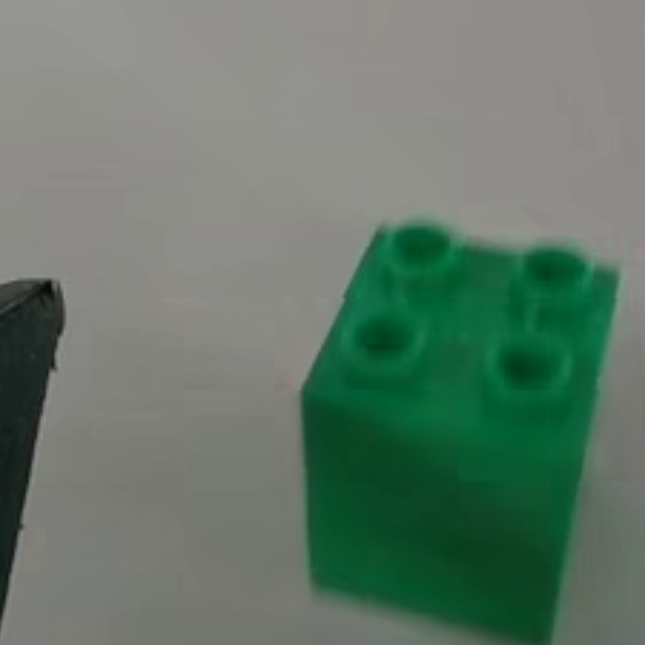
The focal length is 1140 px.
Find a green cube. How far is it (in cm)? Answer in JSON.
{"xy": [462, 422], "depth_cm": 12.6}
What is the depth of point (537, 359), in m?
0.130
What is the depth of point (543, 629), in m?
0.134
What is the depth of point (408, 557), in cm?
13.8
